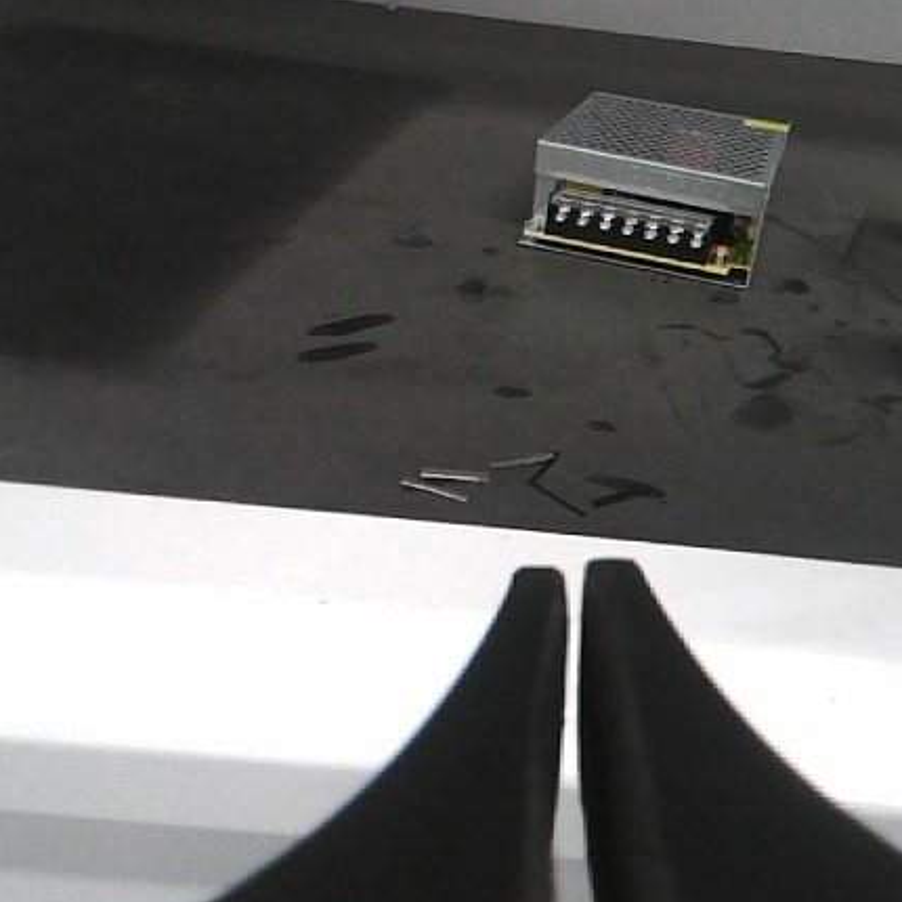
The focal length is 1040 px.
Check whether the end effector's approach axis comes within 40 millimetres of the white ledge at (137,611). (yes/no)
Answer:
no
Tell me how much farther the gripper must advance to line up with the white ledge at (137,611). Reply in plain English.
Answer:
Moving straight along its axis, the tool tip reaches the level of the white ledge at (137,611) after 68 millimetres.
